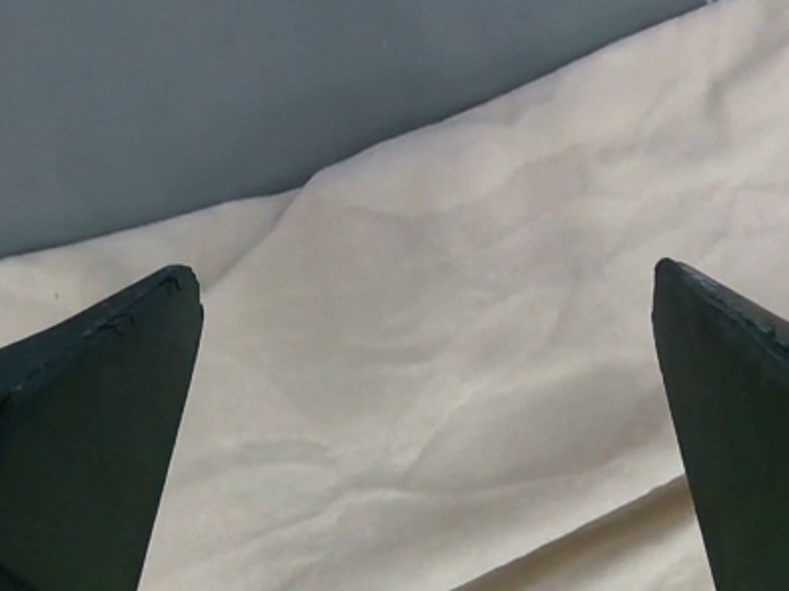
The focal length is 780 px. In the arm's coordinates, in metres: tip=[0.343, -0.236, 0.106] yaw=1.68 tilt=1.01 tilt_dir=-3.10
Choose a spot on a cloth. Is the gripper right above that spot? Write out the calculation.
Cloth: at (428, 466)
Where the gripper would land: (398, 286)
Error right in the picture ≈ 0.010 m
Error up in the picture ≈ -0.050 m
Picture right, in the arm's axes = (cos(yaw), sin(yaw)) = (cos(1.68), sin(1.68)) = (-0.109, 0.994)
Picture up, in the arm's axes = (-sin(yaw), cos(yaw)) = (-0.994, -0.109)
Move = error right × picture right + error up × picture up = 0.010 × (-0.109, 0.994) + (-0.050) × (-0.994, -0.109) = (0.049, 0.015) m
New position = tip + move = (0.343, -0.236) + (0.049, 0.015) = (0.392, -0.221) m
Length of the move = √(0.049² + 0.015²) = 0.051 m
Lined up (within 0.02 m)? 0.051 ≥ 0.02, so no
